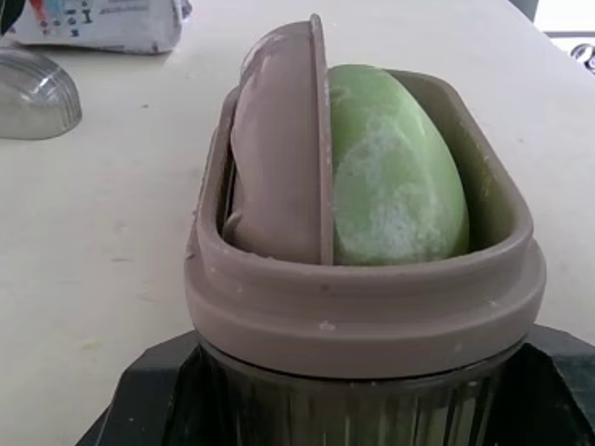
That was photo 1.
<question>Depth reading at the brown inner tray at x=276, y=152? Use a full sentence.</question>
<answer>The distance from the camera to the brown inner tray at x=276, y=152 comes out to 7.7 cm.</answer>
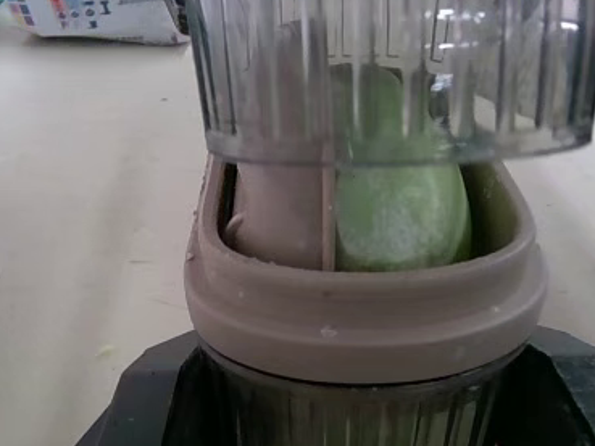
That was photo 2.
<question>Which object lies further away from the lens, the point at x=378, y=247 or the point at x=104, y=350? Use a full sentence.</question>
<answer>Of the point at x=378, y=247 and the point at x=104, y=350, the one with the larger depth is the point at x=104, y=350.</answer>
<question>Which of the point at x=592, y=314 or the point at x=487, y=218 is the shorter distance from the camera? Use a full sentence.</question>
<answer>Of the two, the point at x=592, y=314 and the point at x=487, y=218, the one nearest the camera is the point at x=487, y=218.</answer>
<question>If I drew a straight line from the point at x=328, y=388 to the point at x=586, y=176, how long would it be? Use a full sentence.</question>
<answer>Between the point at x=328, y=388 and the point at x=586, y=176, the distance is 22.4 cm.</answer>
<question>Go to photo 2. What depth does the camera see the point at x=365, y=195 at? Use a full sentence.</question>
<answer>The photo places the point at x=365, y=195 at a depth of 6.7 cm.</answer>
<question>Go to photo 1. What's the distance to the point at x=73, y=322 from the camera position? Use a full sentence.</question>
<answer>From where the picture was taken, the point at x=73, y=322 is about 18.3 cm away.</answer>
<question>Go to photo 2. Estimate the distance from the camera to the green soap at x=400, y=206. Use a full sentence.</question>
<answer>The green soap at x=400, y=206 has a depth from the camera of 6.8 cm.</answer>
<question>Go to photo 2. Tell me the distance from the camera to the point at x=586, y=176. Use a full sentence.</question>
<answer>The point at x=586, y=176 sits 25.8 cm from the camera.</answer>
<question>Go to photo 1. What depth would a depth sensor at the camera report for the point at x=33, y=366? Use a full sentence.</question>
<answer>Along the camera's viewing axis, the point at x=33, y=366 is 16.8 cm out.</answer>
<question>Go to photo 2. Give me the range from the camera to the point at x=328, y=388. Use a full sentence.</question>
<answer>The distance from the camera to the point at x=328, y=388 is 6.7 cm.</answer>
